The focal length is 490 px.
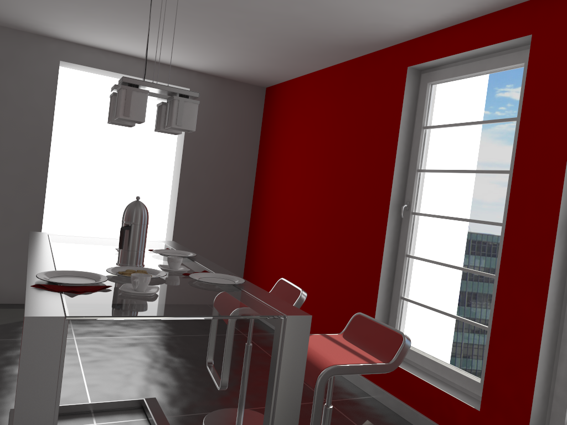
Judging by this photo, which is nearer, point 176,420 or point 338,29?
point 176,420

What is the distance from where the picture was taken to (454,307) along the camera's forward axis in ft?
10.3

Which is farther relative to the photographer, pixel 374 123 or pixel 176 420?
pixel 374 123

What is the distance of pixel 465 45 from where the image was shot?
10.1 ft

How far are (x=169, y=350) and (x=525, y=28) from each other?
11.1 feet

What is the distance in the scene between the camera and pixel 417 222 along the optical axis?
11.5ft

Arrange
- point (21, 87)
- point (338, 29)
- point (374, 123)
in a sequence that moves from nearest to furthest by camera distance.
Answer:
1. point (338, 29)
2. point (374, 123)
3. point (21, 87)

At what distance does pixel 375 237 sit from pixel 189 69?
2930mm

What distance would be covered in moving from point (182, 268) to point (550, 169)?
6.23ft

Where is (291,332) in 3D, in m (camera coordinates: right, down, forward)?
(0.02, 0.37, 1.51)

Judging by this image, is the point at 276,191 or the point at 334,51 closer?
the point at 334,51

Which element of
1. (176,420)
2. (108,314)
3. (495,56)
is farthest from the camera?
(495,56)

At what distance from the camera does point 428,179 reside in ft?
11.3

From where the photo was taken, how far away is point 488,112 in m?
3.04

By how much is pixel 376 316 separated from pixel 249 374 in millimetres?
1046

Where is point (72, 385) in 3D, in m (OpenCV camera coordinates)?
(-1.34, 1.10, 3.12)

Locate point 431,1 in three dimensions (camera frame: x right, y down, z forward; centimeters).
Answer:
(87, -124, 288)

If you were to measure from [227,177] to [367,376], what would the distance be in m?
2.88

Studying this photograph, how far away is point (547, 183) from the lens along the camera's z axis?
2.51 m

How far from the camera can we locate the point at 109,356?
370 cm

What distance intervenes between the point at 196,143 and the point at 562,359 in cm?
410

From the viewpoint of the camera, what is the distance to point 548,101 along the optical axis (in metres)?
2.55

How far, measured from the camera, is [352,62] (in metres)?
4.20
